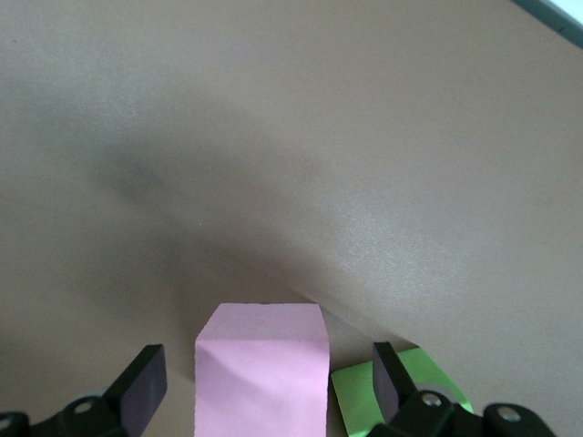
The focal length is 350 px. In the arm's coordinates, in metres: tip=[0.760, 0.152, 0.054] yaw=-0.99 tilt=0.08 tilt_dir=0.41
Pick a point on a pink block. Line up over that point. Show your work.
Pink block: at (262, 369)
Going straight down, the gripper lands at: (270, 348)
Offset right in the image: about -0.004 m
Offset up in the image: about -0.009 m
Image right, in the arm's axes = (cos(yaw), sin(yaw)) = (cos(-0.99), sin(-0.99)) = (0.549, -0.836)
Image up, in the arm's axes = (-sin(yaw), cos(yaw)) = (0.836, 0.549)
Move = offset right * image right + offset up * image up = -0.004 * (0.549, -0.836) + (-0.009) * (0.836, 0.549) = (-0.010, -0.002) m
Goal = tip + move = (0.760, 0.152) + (-0.010, -0.002) = (0.750, 0.150) m
Distance to move = sqrt((-0.010)^2 + (-0.002)^2) = 0.010 m
Lined up before the move (within 0.02 m)? 0.010 < 0.02, so yes
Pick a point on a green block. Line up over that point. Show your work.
Green block: at (360, 391)
Going straight down, the gripper lands at: (270, 348)
Offset right in the image: about 0.049 m
Offset up in the image: about -0.039 m
Image right, in the arm's axes = (cos(yaw), sin(yaw)) = (cos(-0.99), sin(-0.99)) = (0.549, -0.836)
Image up, in the arm's axes = (-sin(yaw), cos(yaw)) = (0.836, 0.549)
Move = offset right * image right + offset up * image up = 0.049 * (0.549, -0.836) + (-0.039) * (0.836, 0.549) = (-0.006, -0.062) m
Goal = tip + move = (0.760, 0.152) + (-0.006, -0.062) = (0.754, 0.090) m
Distance to move = sqrt((-0.006)^2 + (-0.062)^2) = 0.062 m
Lined up before the move (within 0.02 m)? 0.062 >= 0.02, so no
